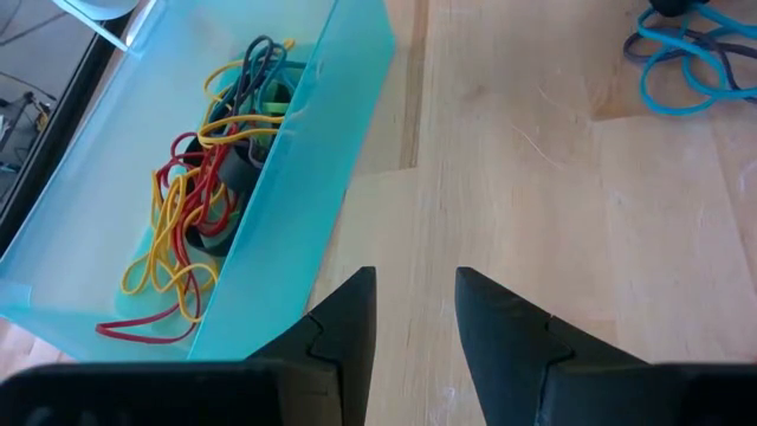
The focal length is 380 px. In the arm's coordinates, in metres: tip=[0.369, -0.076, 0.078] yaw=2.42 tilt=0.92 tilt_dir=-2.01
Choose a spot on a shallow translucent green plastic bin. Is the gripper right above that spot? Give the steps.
Shallow translucent green plastic bin: at (69, 255)
Spot straight below the gripper: (462, 336)
Error right in the picture ≈ -0.324 m
Error up in the picture ≈ 0.094 m
Picture right, in the arm's axes = (cos(yaw), sin(yaw)) = (cos(2.42), sin(2.42)) = (-0.751, 0.661)
Picture up, in the arm's axes = (-sin(yaw), cos(yaw)) = (-0.661, -0.751)
Move = error right · picture right + error up · picture up = -0.324 · (-0.751, 0.661) + 0.094 · (-0.661, -0.751) = (0.181, -0.285) m
New position = tip + move = (0.369, -0.076) + (0.181, -0.285) = (0.550, -0.361) m
Length of the move = √(0.181² + (-0.285)²) = 0.338 m
Lined up (within 0.02 m)? 0.338 ≥ 0.02, so no
